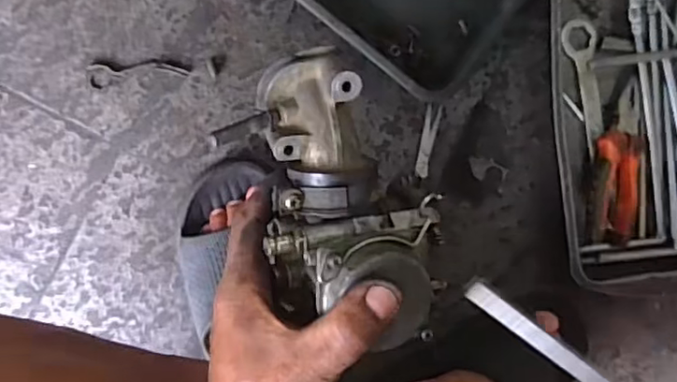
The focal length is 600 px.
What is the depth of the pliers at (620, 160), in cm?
61.5
